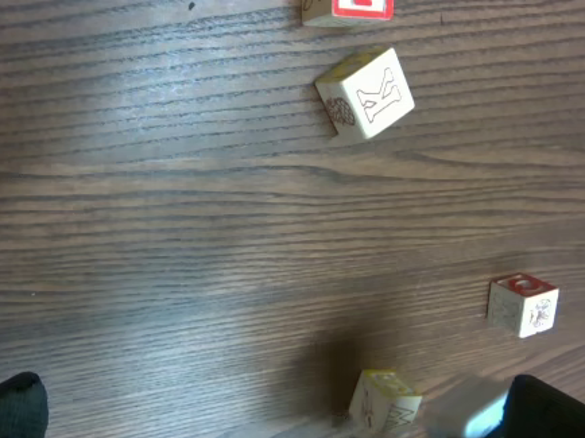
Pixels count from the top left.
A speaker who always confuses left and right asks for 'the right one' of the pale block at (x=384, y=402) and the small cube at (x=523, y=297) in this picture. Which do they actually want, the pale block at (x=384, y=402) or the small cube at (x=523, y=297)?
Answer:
the pale block
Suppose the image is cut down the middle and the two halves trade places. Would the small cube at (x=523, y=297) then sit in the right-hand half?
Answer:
no
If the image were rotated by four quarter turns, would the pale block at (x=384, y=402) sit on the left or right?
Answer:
right
